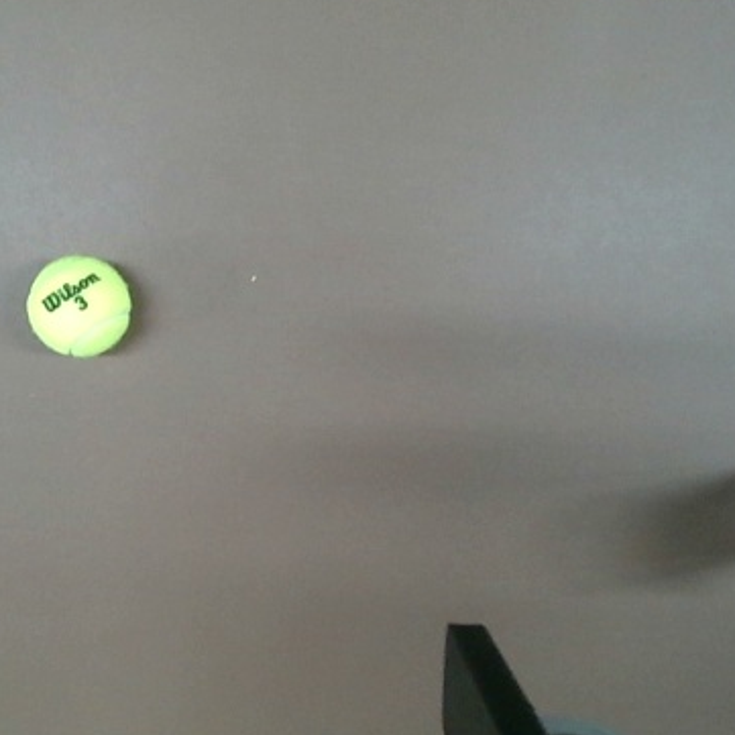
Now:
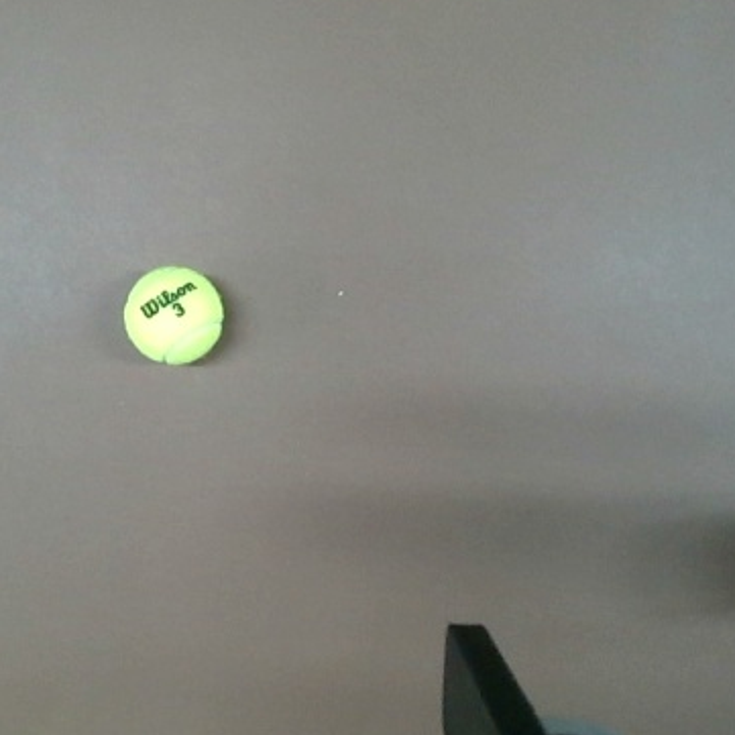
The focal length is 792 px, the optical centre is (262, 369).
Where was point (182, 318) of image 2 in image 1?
[85, 311]
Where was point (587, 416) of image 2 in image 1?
[503, 397]
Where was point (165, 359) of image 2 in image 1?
[72, 352]
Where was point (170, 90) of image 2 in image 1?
[69, 67]
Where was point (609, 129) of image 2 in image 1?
[525, 105]
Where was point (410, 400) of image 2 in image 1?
[326, 385]
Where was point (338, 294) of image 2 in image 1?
[251, 279]
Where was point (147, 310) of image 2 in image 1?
[49, 304]
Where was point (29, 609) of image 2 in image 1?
out of view
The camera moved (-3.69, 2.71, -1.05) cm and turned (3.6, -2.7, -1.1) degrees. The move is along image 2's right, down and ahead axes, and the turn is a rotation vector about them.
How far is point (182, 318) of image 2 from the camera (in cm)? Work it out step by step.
Same point in image 1: (85, 311)
Lens distortion: small
With the camera's turn undone = (85, 311) rotated by (-3.6, 2.7, 1.1) degrees = (125, 358)
Disparity in x = 125 − 182 = -57 px
Pixels from centre = 125 − 262 = -137 px
Depth = (focal length × move right − pixels from centre × move ahead) / disparity = (792 × (-3.69) − (-137) × (-1.05)) / (-57) = (-2922.48 − 143.85) / (-57) = -3066.33 / (-57) = 53.8 cm
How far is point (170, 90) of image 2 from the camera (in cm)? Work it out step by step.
Same point in image 1: (69, 67)
Lens distortion: small
With the camera's turn undone = (69, 67) rotated by (-3.6, 2.7, 1.1) degrees = (117, 122)
Disparity in x = 117 − 170 = -53 px
Pixels from centre = 117 − 262 = -145 px
Depth = (focal length × move right − pixels from centre × move ahead) / disparity = (792 × (-3.69) − (-145) × (-1.05)) / (-53) = (-2922.48 − 152.25) / (-53) = -3074.73 / (-53) = 58.0 cm
